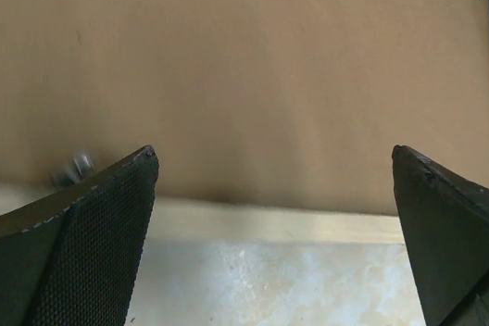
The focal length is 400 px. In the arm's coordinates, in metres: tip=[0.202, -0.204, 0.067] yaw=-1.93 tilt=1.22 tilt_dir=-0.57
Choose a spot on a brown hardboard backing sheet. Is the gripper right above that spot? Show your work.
Brown hardboard backing sheet: pixel (237, 23)
Where the gripper would land: (226, 170)
Offset right in the image: about 0.001 m
Offset up in the image: about 0.074 m
Image right, in the arm's axes = (cos(yaw), sin(yaw)) = (cos(-1.93), sin(-1.93)) = (-0.352, -0.936)
Image up, in the arm's axes = (-sin(yaw), cos(yaw)) = (0.936, -0.352)
Move = offset right * image right + offset up * image up = 0.001 * (-0.352, -0.936) + 0.074 * (0.936, -0.352) = (0.069, -0.027) m
Target = tip + move = (0.202, -0.204) + (0.069, -0.027) = (0.271, -0.231) m
Distance to move = sqrt(0.069^2 + (-0.027)^2) = 0.074 m
Lined up (within 0.02 m)? 0.074 >= 0.02, so no
